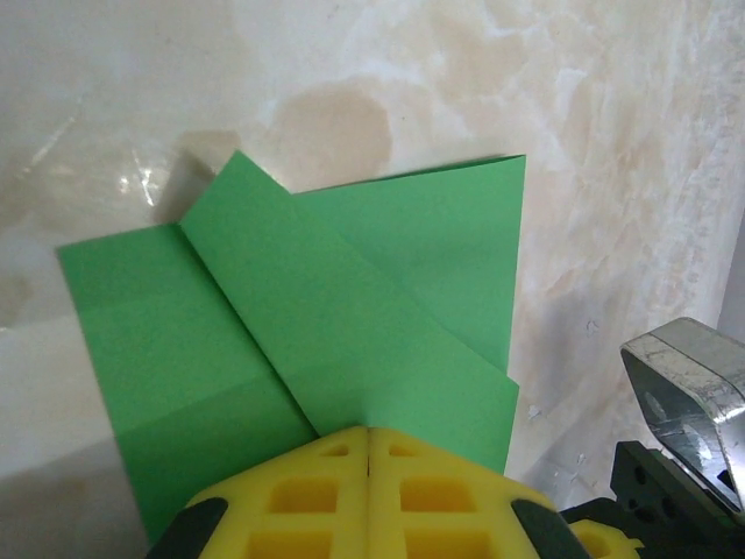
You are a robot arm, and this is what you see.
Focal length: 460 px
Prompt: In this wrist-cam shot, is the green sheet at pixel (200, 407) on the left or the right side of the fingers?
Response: Left!

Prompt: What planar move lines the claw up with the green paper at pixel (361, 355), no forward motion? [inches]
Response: 0.1 inches to the left and 0.8 inches up, roughly.

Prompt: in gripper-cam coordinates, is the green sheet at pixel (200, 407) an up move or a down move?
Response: That's a move up.

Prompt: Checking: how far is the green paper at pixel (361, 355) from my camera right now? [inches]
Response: I'd say 3.5 inches.

